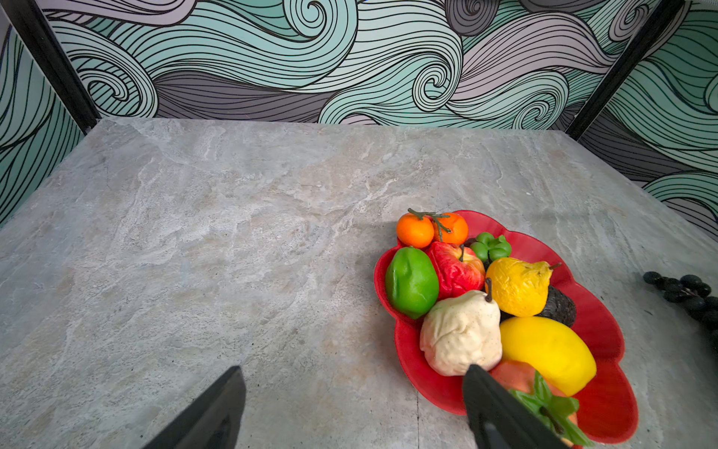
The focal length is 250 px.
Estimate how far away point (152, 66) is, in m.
0.475
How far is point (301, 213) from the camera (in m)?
0.384
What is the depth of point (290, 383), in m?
0.237
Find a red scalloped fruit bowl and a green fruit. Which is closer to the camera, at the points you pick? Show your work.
Red scalloped fruit bowl: pixel (609, 407), depth ~ 21.8 cm
Green fruit: pixel (412, 279), depth ~ 24.2 cm
Depths: 21.8 < 24.2
Closer to the camera: red scalloped fruit bowl
